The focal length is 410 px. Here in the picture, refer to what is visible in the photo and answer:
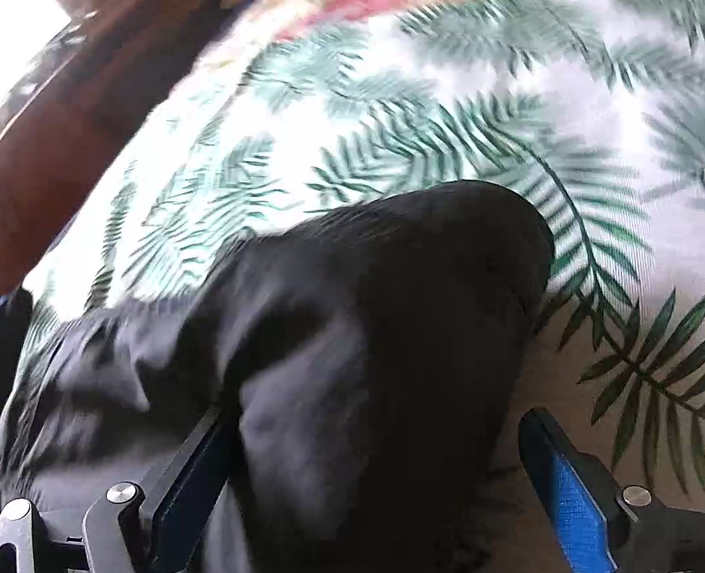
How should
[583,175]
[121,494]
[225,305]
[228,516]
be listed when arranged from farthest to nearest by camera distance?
1. [583,175]
2. [225,305]
3. [228,516]
4. [121,494]

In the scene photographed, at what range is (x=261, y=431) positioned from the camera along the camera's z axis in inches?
3.68

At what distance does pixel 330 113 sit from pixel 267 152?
0.056m

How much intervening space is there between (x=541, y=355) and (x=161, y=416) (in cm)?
13.2

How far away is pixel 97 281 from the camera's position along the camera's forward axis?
323 millimetres

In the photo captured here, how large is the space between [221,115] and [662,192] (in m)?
0.398

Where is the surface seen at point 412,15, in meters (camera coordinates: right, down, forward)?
(0.054, -0.264, 0.331)

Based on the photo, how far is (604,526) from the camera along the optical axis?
0.057 meters

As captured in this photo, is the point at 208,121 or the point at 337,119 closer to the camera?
the point at 337,119

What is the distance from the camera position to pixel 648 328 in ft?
0.370

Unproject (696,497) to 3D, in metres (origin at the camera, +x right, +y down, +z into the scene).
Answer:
(0.103, 0.064, 0.078)

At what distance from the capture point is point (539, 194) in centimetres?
16.5

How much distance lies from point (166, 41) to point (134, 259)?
121.9 centimetres

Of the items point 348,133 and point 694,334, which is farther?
point 348,133

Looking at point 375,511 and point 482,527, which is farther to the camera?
point 482,527

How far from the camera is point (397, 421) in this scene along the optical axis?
8.4cm

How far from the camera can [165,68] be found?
1.111 metres

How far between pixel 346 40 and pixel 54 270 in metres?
0.449

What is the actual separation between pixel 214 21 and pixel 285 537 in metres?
1.604

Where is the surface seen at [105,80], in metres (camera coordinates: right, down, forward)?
(-0.759, -0.628, 0.964)

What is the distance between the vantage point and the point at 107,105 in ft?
3.201

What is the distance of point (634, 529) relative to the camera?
5.2cm

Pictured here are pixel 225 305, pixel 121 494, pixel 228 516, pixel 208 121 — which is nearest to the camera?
pixel 121 494
